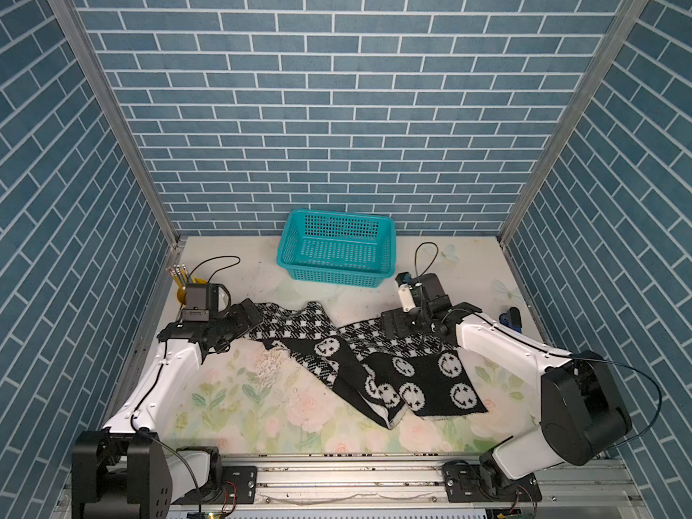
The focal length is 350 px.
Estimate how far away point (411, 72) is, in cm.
84.5
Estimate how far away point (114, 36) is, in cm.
78.6
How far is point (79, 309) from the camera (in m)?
0.79
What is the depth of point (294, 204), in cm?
116.1
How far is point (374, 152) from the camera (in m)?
1.02
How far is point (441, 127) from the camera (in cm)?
95.8
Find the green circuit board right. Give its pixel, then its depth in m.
(528, 517), 0.706 m
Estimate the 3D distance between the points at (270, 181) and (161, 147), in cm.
32.1
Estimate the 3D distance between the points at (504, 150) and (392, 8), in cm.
50.7
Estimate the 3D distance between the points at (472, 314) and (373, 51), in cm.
63.2
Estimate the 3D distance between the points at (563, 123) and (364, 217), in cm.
59.9
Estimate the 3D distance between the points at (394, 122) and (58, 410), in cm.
104.3
